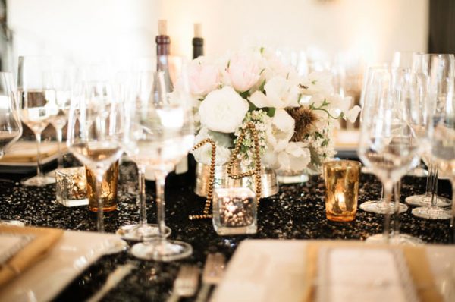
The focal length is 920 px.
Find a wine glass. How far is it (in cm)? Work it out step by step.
Position in the image: (164, 157)
Endpoints: (160, 260), (161, 72)
Size in pixels = √((161 - 160)² + (260 - 72)²) = 188 px
Real size ≈ 23.3 cm
Distance from the camera = focal length × real size / size in pixels = 920 × 23.3 / 188 = 114.0 cm
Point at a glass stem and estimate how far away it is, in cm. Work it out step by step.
Position in the image: (160, 201)
Endpoints: (158, 170), (161, 239)
Size in pixels = √((161 - 158)² + (239 - 170)²) = 69 px
Real size ≈ 8.7 cm
Distance from the camera = focal length × real size / size in pixels = 920 × 8.7 / 69 = 116.0 cm
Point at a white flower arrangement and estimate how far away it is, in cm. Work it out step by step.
Position in the image: (268, 108)
Endpoints: (189, 88), (353, 120)
Size in pixels = √((353 - 189)² + (120 - 88)²) = 167 px
Real size ≈ 25.1 cm
Distance from the camera = focal length × real size / size in pixels = 920 × 25.1 / 167 = 138.3 cm
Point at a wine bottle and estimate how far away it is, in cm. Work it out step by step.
Position in the image: (164, 68)
Endpoints: (159, 20), (176, 185)
Size in pixels = √((176 - 159)² + (185 - 20)²) = 166 px
Real size ≈ 27.7 cm
Distance from the camera = focal length × real size / size in pixels = 920 × 27.7 / 166 = 153.5 cm
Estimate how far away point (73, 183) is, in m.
1.400
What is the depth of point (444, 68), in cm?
136.4
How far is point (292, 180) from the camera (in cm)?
158.4
